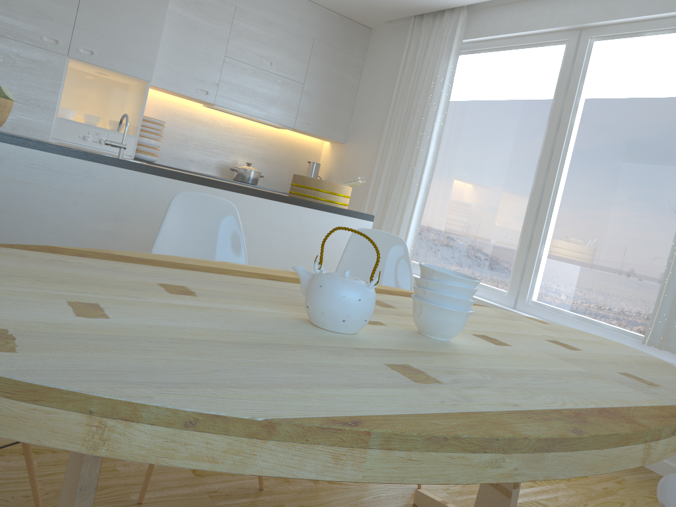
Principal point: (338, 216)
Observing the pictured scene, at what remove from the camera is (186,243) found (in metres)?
2.15

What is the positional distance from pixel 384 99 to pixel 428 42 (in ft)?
2.19

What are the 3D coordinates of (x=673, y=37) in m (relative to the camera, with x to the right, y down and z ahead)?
(1.95, -1.04, 3.40)

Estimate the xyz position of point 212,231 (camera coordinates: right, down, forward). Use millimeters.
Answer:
(-475, 56, 2219)

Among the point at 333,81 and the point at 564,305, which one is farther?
the point at 333,81

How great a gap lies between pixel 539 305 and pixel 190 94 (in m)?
3.16

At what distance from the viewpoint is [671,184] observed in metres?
3.26

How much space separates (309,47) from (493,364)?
459cm

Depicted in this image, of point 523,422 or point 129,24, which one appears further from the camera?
point 129,24

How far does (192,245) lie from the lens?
7.10 feet

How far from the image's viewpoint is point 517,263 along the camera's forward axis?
3.97 meters

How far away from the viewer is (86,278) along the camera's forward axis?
1.16 metres

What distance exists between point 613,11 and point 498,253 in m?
1.72

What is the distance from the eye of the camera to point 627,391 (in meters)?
1.27

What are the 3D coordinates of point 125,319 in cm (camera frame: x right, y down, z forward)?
(-34, 16, 93)

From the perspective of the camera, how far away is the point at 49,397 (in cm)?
63

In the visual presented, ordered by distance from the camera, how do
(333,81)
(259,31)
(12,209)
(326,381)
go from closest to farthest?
1. (326,381)
2. (12,209)
3. (259,31)
4. (333,81)

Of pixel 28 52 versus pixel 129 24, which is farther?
pixel 129 24

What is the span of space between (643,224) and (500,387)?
2.74 m

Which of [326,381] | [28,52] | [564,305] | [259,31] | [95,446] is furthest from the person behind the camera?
[259,31]

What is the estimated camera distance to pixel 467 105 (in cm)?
464

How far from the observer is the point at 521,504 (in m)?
2.27

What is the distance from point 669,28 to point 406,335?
3.06 metres
